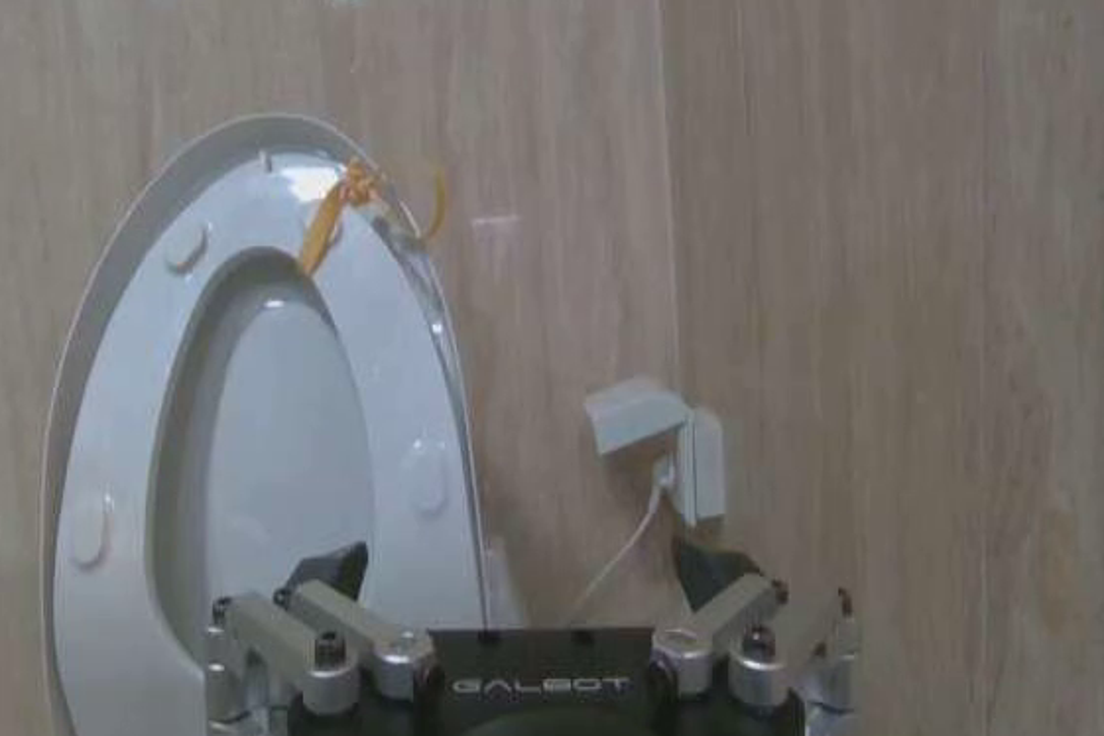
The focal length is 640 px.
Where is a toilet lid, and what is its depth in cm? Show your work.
Pixel: (258, 416)
Edges: (45, 469), (465, 420)
Span in pixels = √((465 − 45)² + (469 − 420)²) = 423 px
Real span ≈ 38.0 cm
Distance = focal length × real span / span in pixels = 640 × 38.0 / 423 = 57.5 cm
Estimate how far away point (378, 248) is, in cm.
59.7
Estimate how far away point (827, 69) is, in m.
0.531
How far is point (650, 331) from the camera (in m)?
0.887
